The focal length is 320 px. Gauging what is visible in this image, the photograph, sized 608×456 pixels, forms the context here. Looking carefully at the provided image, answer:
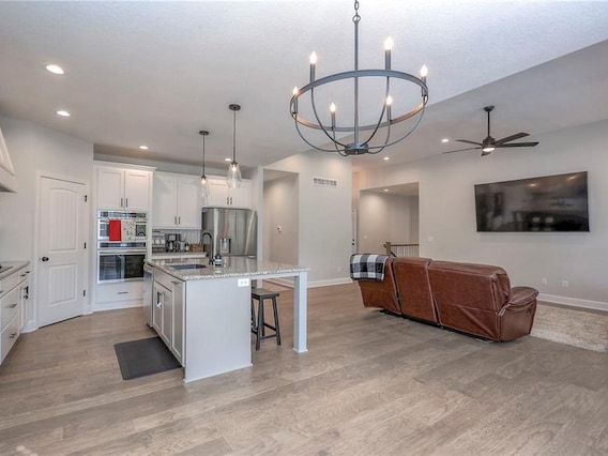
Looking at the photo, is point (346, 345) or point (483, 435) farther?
point (346, 345)

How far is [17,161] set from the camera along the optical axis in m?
3.97

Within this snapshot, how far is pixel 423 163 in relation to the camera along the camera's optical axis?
26.5 ft

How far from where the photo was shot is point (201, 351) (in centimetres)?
280

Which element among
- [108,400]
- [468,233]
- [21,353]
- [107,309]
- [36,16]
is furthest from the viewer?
[468,233]

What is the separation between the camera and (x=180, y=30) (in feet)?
7.08

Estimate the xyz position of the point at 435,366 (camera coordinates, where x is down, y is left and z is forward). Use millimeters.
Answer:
(1310, -1233, 3107)

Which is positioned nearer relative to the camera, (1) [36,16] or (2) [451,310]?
(1) [36,16]

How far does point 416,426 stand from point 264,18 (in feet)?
9.24

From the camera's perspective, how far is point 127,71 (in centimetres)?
269

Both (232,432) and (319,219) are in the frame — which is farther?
(319,219)

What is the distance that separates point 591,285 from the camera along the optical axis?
218 inches

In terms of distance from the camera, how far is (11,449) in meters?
1.83

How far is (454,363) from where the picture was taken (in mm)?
3194

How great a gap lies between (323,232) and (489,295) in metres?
4.37

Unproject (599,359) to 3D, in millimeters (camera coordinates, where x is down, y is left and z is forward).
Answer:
(1298, -2922, 3318)

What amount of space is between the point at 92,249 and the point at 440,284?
5.08 m

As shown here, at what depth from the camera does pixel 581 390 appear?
268 centimetres

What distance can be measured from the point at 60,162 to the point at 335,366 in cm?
453

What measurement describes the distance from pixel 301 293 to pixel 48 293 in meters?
3.49

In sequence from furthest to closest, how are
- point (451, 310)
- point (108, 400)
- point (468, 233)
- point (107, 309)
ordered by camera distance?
point (468, 233) → point (107, 309) → point (451, 310) → point (108, 400)

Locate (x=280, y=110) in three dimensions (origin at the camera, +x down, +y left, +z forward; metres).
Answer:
(-1.32, 0.26, 3.64)

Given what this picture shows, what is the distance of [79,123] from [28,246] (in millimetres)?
1698
